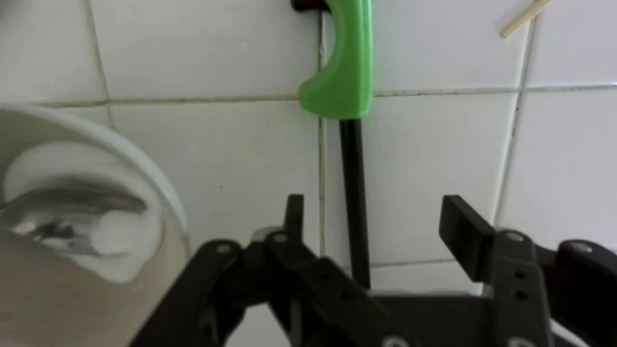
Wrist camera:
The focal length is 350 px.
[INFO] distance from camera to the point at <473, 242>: 135 millimetres
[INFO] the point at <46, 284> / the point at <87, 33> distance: 130 millimetres
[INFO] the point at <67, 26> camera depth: 170 millimetres
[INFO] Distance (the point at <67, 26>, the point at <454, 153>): 214 millimetres
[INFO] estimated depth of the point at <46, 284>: 185 millimetres
